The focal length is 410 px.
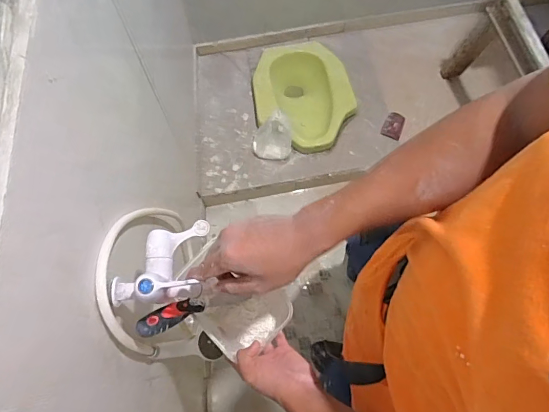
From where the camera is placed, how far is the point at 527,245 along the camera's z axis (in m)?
0.26

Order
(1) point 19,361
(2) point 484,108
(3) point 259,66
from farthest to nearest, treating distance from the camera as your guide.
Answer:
(3) point 259,66 → (1) point 19,361 → (2) point 484,108

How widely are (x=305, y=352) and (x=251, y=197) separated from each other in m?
0.55

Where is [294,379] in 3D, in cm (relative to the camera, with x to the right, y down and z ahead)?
(2.4, 22.4, 52.0)

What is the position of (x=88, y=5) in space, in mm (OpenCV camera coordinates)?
(-547, -586, 1170)

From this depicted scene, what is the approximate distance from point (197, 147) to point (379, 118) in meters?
0.67

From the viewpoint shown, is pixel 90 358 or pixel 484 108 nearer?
pixel 484 108

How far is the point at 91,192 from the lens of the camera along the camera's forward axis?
1313mm

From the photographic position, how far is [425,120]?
1512mm

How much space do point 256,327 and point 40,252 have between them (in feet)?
3.08

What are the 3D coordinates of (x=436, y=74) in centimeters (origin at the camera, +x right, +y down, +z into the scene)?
(61.2, -50.1, 160.1)

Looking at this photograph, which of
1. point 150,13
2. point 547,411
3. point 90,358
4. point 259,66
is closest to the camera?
point 547,411

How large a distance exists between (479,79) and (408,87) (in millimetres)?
264

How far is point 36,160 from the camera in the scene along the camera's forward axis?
4.001ft

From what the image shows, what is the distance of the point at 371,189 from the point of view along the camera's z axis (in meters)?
0.42

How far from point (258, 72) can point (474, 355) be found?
4.543 ft

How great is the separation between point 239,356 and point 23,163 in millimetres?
1033

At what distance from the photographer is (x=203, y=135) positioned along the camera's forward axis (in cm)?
144.2

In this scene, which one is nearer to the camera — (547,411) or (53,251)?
(547,411)

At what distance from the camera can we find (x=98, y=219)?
1334 mm

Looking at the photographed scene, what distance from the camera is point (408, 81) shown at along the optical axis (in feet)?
5.20

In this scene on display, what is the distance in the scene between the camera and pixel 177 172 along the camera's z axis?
1398mm

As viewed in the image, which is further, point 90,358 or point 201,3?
point 201,3
